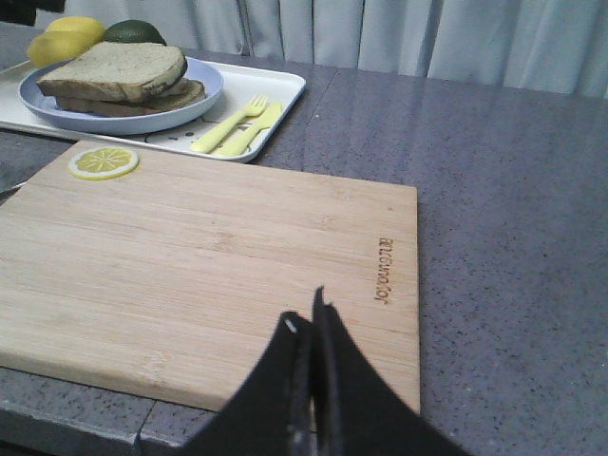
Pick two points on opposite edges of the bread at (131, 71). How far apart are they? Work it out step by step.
Physical size ≈ 14.9 cm
Edges: (52, 70), (184, 73)
Size in the image = √((184 − 52)² + (73 − 70)²) = 132 px
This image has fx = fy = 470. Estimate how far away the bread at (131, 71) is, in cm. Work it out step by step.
Depth = focal length × physical size ÷ size in the image = 470 × 14.9 ÷ 132 = 53.1 cm
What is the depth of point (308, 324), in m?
0.10
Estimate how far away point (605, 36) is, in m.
0.65
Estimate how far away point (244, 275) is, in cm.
31.9
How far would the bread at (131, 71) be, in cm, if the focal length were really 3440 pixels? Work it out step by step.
Depth = focal length × physical size ÷ size in the image = 3440 × 14.9 ÷ 132 = 388.3 cm
